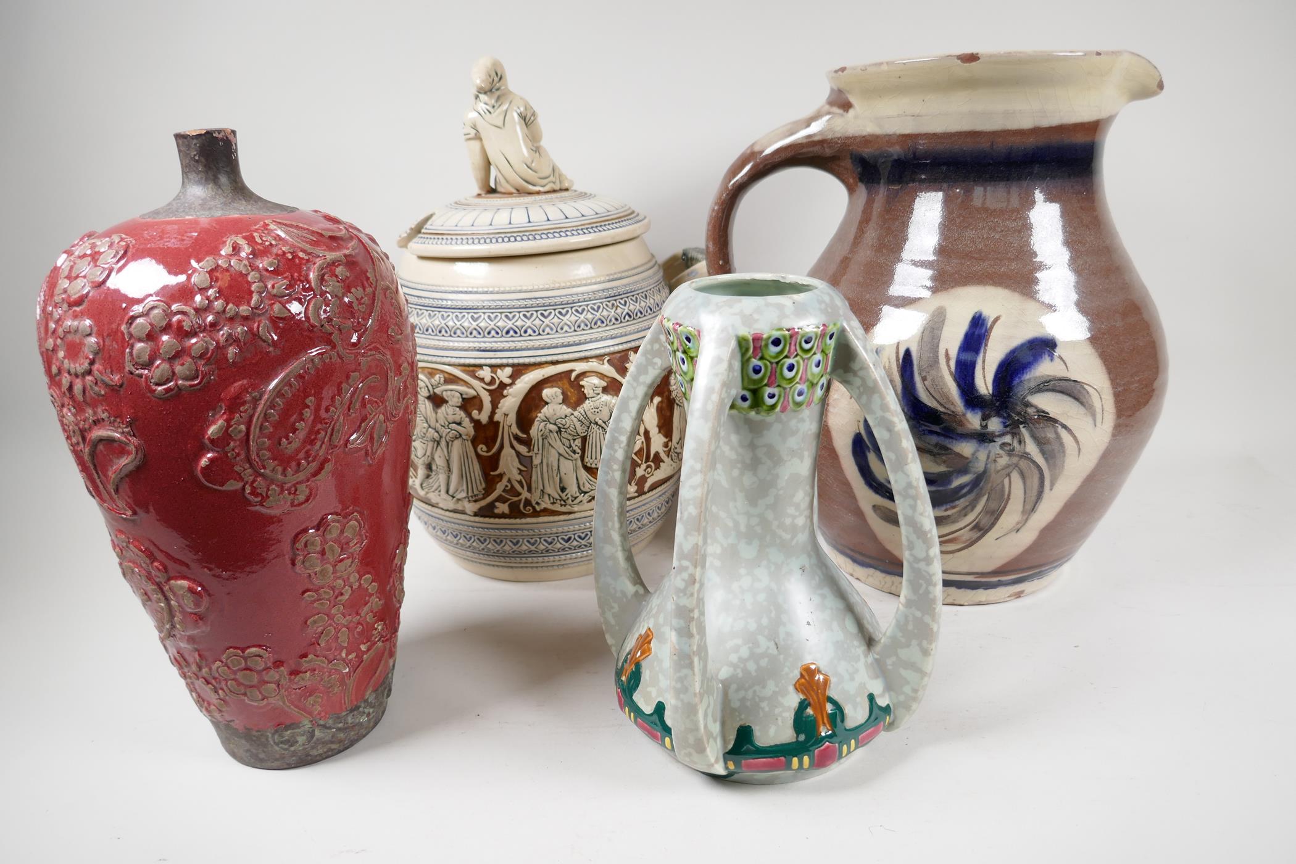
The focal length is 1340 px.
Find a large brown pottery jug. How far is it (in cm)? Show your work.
Location: (980, 303)
Opposite edges: (956, 58), (1007, 598)
Apparent size = √((1007 − 956)² + (598 − 58)²) = 542 px
Actual size ≈ 30.0 cm
Distance from the camera = focal length × actual size ÷ apparent size = 1340 × 30.0 ÷ 542 = 74.2 cm
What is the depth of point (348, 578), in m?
0.644
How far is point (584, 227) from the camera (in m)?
0.787
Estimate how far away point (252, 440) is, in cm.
58.8
